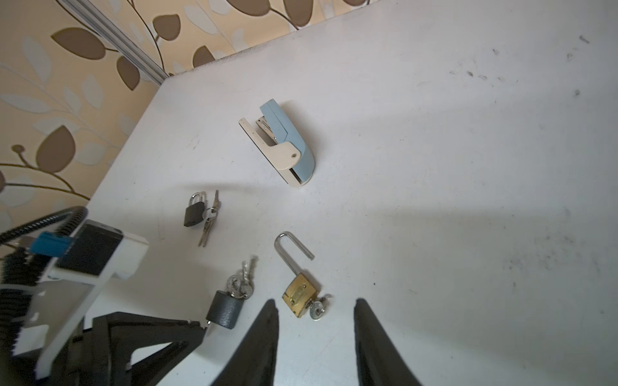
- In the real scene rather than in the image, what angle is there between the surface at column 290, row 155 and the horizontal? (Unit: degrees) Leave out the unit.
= 7
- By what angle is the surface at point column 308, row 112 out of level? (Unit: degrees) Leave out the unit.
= 0
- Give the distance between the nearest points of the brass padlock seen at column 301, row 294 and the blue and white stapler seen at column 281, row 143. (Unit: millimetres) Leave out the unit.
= 53
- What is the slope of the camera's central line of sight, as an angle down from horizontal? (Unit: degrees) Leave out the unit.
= 53
